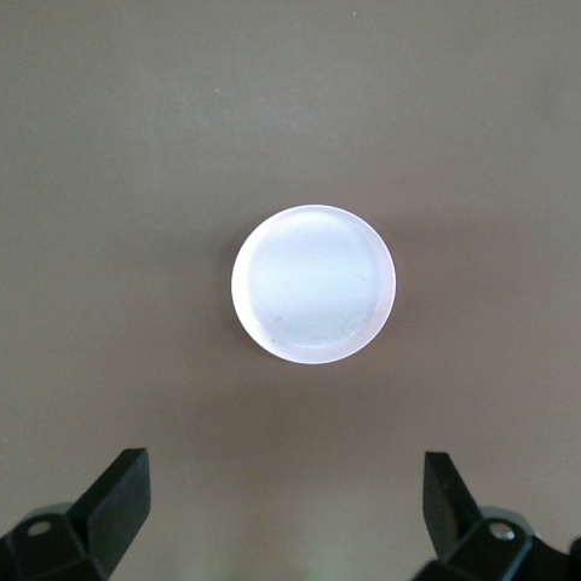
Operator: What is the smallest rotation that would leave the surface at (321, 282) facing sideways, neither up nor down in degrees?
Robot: 89°
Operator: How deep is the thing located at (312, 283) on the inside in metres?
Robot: 0.014 meters
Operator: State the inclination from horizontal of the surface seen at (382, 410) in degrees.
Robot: 0°
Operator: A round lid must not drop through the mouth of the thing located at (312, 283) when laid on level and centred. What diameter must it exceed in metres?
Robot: 0.174 meters
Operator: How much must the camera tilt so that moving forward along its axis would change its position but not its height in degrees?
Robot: 76°
